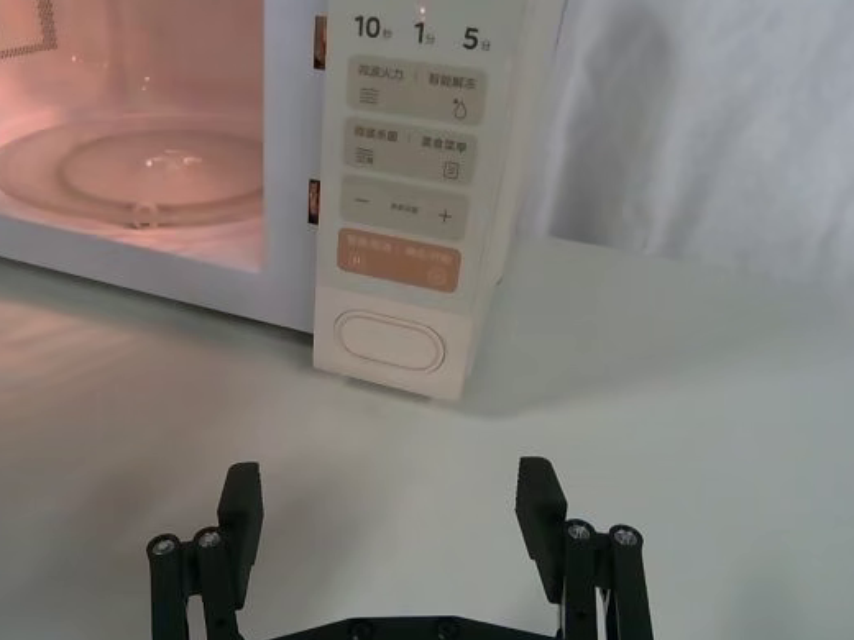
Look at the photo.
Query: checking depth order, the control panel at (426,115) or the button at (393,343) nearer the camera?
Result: The control panel.
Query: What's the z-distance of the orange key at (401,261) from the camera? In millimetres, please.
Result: 301 millimetres.
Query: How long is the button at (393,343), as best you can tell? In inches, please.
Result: 2.2 inches.
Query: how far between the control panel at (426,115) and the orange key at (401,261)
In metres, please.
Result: 0.069 metres.
